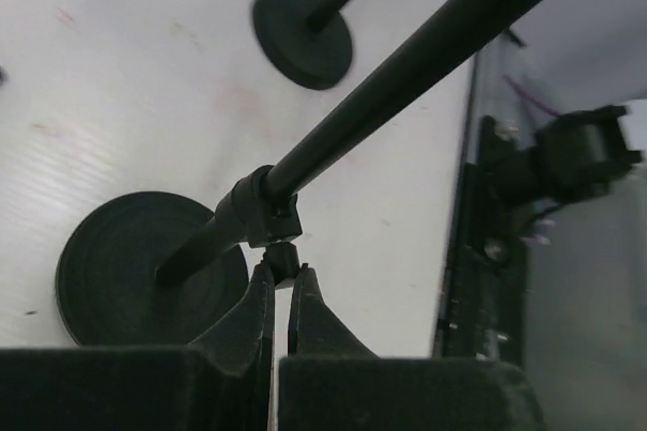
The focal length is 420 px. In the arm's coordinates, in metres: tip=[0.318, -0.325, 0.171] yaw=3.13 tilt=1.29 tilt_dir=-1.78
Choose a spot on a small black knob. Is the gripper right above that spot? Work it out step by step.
Small black knob: pixel (281, 256)
Where the gripper would land: (178, 321)
Offset right in the picture ≈ -0.006 m (measured parallel to the ground, though from here the point appears right of the landing spot)
Offset up in the picture ≈ 0.006 m
Picture right, in the arm's axes = (cos(yaw), sin(yaw)) = (cos(3.13), sin(3.13)) = (-1.000, 0.012)
Picture up, in the arm's axes = (-sin(yaw), cos(yaw)) = (-0.012, -1.000)
Move = offset right · picture right + offset up · picture up = -0.006 · (-1.000, 0.012) + 0.006 · (-0.012, -1.000) = (0.006, -0.006) m
Target = tip + move = (0.318, -0.325) + (0.006, -0.006) = (0.324, -0.331) m
Length of the move = √(0.006² + (-0.006)²) = 0.008 m
Lined up (within 0.02 m)? 0.008 < 0.02, so yes
